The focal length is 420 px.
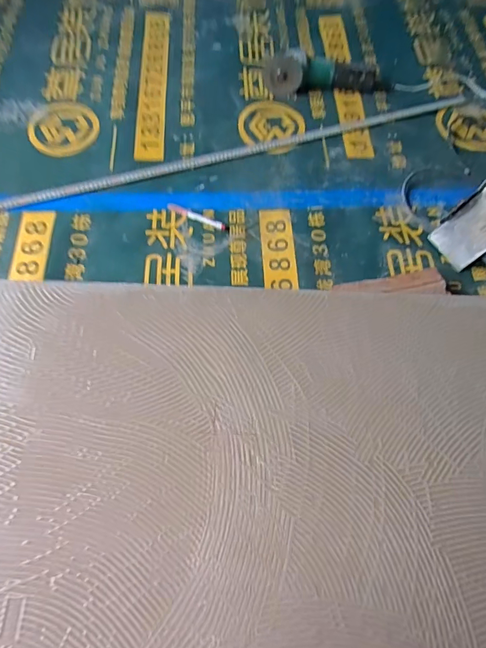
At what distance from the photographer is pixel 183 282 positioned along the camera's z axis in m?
0.81

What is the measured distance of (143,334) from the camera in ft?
2.27

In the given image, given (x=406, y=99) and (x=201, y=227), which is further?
(x=406, y=99)

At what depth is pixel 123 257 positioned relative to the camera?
82.9 centimetres

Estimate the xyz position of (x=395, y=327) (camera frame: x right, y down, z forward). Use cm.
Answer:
(26.4, 0.7, 72.0)

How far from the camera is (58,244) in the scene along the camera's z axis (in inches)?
32.72

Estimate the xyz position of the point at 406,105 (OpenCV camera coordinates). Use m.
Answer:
(0.408, -0.544, 1.036)

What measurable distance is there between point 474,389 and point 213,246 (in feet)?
1.77

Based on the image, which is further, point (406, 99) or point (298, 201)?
point (406, 99)

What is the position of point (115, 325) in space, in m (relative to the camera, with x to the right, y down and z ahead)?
(-0.214, 0.002, 0.696)

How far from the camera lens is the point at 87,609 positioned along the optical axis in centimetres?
53.8

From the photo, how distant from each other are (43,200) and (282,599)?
0.85m

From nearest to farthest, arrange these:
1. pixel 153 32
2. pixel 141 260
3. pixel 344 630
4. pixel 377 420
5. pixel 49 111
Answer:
pixel 344 630 → pixel 377 420 → pixel 141 260 → pixel 49 111 → pixel 153 32

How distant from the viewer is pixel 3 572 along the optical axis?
554 millimetres

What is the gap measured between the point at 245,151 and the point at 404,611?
900 millimetres

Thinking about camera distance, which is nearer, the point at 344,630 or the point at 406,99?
the point at 344,630

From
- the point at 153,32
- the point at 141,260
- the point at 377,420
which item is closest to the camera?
the point at 377,420

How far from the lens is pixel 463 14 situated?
117.8cm

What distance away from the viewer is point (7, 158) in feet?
3.04

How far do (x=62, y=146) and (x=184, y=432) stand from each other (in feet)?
2.38

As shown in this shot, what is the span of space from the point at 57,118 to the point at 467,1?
1.20 metres

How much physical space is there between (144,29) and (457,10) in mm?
886

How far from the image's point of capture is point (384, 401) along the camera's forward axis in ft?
2.18
